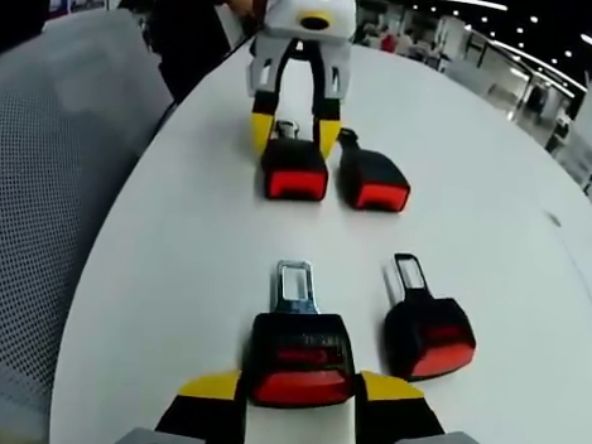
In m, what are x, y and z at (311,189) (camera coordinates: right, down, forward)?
(0.012, -0.026, 0.217)

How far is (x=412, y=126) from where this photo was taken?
1.347ft

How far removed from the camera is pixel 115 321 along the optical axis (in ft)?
0.44

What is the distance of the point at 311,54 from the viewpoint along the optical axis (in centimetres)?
24.0

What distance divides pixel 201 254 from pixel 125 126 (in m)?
0.27

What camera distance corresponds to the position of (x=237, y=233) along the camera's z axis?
19.7 centimetres

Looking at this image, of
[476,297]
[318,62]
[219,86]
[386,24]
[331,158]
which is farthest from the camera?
[386,24]

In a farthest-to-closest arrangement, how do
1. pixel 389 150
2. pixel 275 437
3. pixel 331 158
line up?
pixel 389 150 > pixel 331 158 > pixel 275 437

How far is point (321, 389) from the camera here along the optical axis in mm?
99

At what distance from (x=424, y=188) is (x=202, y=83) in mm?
434

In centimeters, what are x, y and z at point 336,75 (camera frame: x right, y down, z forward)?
(4.1, -14.9, 23.9)

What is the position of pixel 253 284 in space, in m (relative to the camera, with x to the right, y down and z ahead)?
(-0.028, 0.040, 0.169)

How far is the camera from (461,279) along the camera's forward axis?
7.63 inches

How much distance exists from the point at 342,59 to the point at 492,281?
259mm

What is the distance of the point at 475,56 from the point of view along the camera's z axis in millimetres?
3710

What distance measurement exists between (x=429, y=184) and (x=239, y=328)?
10.26 inches

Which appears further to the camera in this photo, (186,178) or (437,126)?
(437,126)

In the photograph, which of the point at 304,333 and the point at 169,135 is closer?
the point at 304,333

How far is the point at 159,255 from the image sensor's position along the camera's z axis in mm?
174

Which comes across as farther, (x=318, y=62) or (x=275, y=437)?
(x=318, y=62)

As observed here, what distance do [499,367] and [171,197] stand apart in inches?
12.08

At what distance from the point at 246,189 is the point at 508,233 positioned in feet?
1.00

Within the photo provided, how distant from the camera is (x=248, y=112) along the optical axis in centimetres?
35.5
